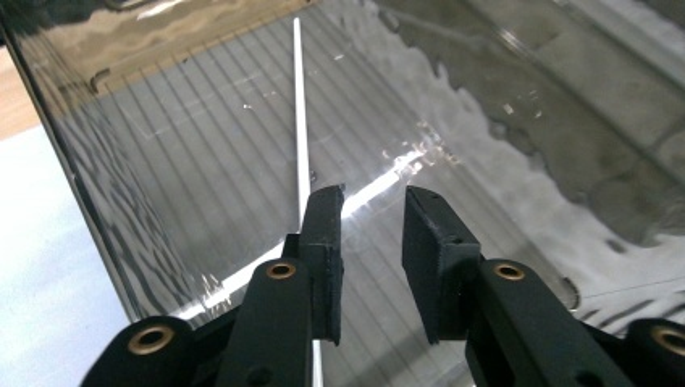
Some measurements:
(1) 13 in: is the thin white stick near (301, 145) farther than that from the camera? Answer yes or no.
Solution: no
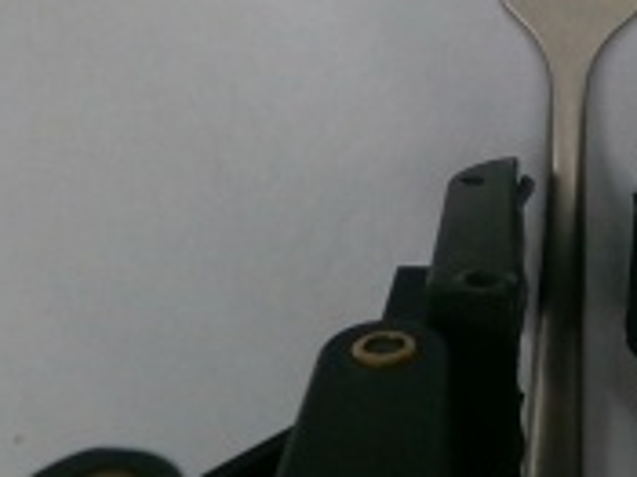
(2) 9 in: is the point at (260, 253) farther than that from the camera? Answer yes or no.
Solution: no
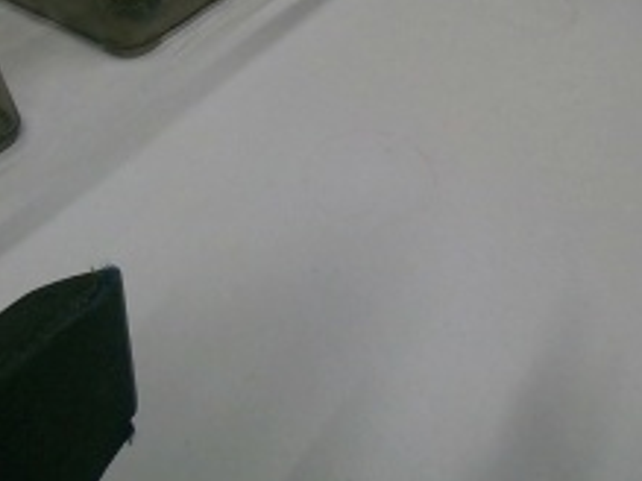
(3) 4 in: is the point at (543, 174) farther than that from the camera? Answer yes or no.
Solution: yes
